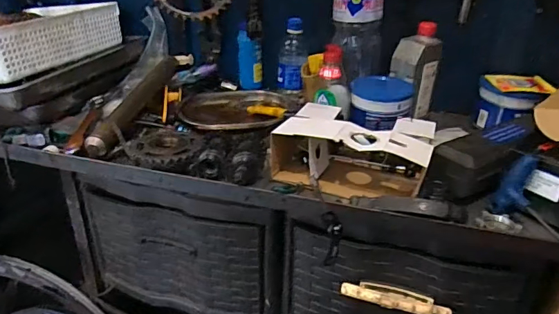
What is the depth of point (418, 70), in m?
0.776
